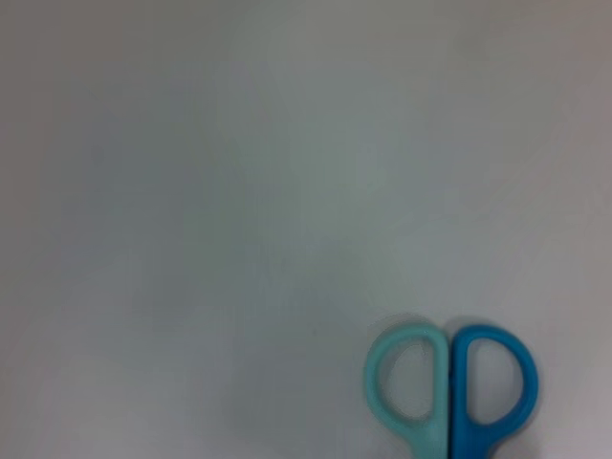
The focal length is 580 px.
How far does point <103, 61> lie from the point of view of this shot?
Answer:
196 millimeters
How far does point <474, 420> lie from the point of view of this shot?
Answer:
181 millimeters
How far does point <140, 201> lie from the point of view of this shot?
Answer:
192 millimeters
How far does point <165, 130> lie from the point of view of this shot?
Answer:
193 millimeters
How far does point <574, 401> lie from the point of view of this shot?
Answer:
180 millimeters
